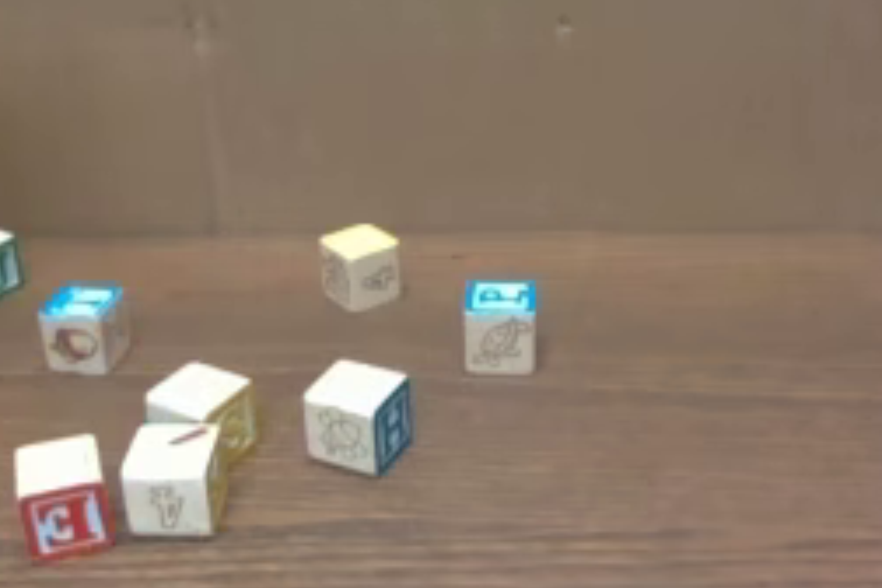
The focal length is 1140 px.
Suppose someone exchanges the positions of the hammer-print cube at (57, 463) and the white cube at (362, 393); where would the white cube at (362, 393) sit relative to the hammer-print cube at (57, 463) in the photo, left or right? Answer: left
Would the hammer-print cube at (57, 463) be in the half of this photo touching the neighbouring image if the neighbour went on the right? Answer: no
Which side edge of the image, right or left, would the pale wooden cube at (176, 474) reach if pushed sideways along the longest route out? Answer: right
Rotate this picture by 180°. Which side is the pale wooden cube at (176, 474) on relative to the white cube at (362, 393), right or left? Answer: right
